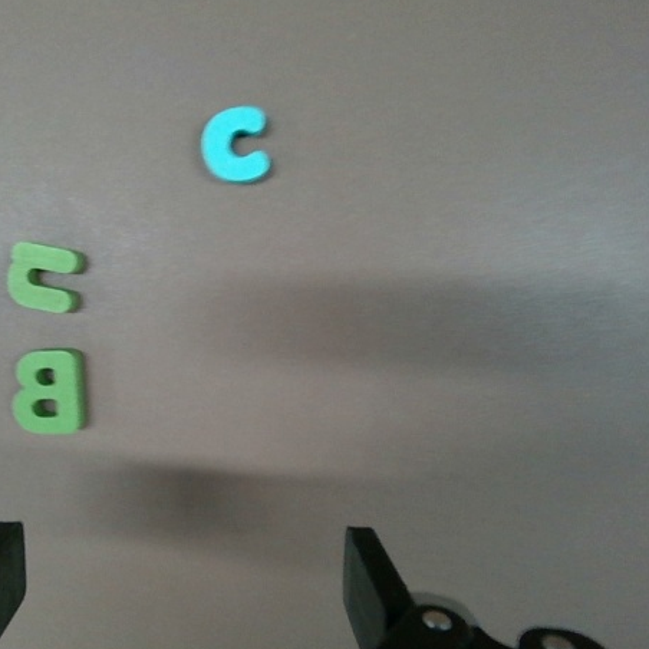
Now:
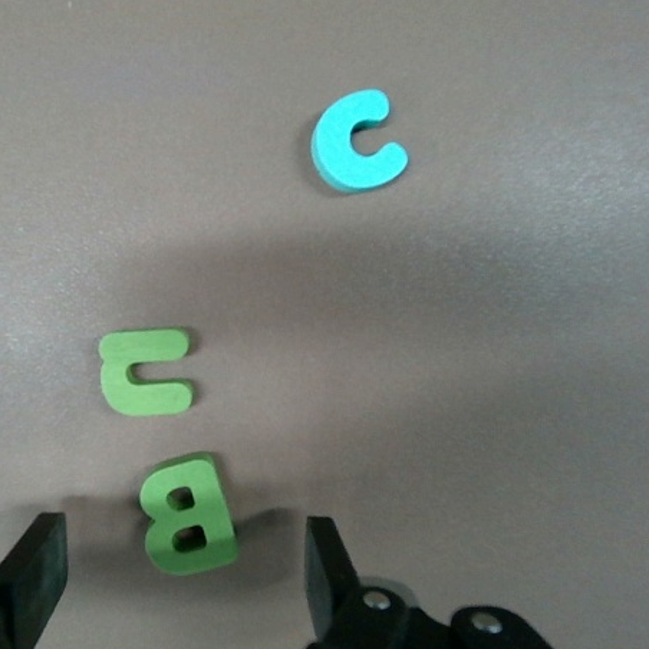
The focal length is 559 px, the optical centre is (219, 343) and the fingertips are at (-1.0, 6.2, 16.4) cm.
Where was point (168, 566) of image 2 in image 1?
[26, 424]
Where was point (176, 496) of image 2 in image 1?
[43, 373]
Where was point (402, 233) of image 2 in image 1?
[256, 221]
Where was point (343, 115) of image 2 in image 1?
[227, 122]
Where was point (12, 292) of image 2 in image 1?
out of view
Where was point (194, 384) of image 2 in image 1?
[75, 295]
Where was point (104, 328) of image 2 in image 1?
[21, 237]
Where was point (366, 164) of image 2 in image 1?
[238, 163]
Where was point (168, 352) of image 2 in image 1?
[61, 266]
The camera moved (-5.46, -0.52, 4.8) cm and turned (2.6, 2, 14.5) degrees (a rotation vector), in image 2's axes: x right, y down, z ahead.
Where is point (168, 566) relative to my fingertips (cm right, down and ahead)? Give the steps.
Same point in image 1: (26, 424)
Lens distortion: small
Without the rotation = (26, 424) rotated by (-2.6, -2, -14.5) degrees = (33, 500)
Disparity in x = 33 − 168 = -135 px
Pixels from centre = 33 − 219 = -186 px
Depth = (focal length × move right − pixels from centre × move ahead) / disparity = (559 × (-5.46) − (-186) × 4.8) / (-135) = (-3052.14 − (-892.8)) / (-135) = -2159.34 / (-135) = 16.0 cm
Right of the camera = (x − centre x) × depth / focal length = (168 − 219) × 16.0 / 559 = -1.5 cm
Down from the camera = (y − centre y) × depth / focal length = (566 − 343) × 16.0 / 559 = 6.4 cm
Offset = (right, down, depth) − fingertips = (-1.5, 6.4, 16.0) − (-1.0, 6.2, 16.4) = (-0.5, 0.2, -0.4) cm
Between the fingers? yes
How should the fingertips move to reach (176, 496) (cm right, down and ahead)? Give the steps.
Same point in image 1: (43, 373)
Lens distortion: small
Without the rotation = (43, 373) rotated by (-2.6, -2, -14.5) degrees = (37, 445)
Disparity in x = 37 − 176 = -139 px
Pixels from centre = 37 − 219 = -182 px
Depth = (focal length × move right − pixels from centre × move ahead) / disparity = (559 × (-5.46) − (-182) × 4.8) / (-139) = (-3052.14 − (-873.6)) / (-139) = -2178.54 / (-139) = 15.7 cm
Right of the camera = (x − centre x) × depth / focal length = (176 − 219) × 15.7 / 559 = -1.2 cm
Down from the camera = (y − centre y) × depth / focal length = (496 − 343) × 15.7 / 559 = 4.3 cm
Offset = (right, down, depth) − fingertips = (-1.2, 4.3, 15.7) − (-1.0, 6.2, 16.4) = (-0.2, -1.9, -0.7) cm
Between the fingers? no
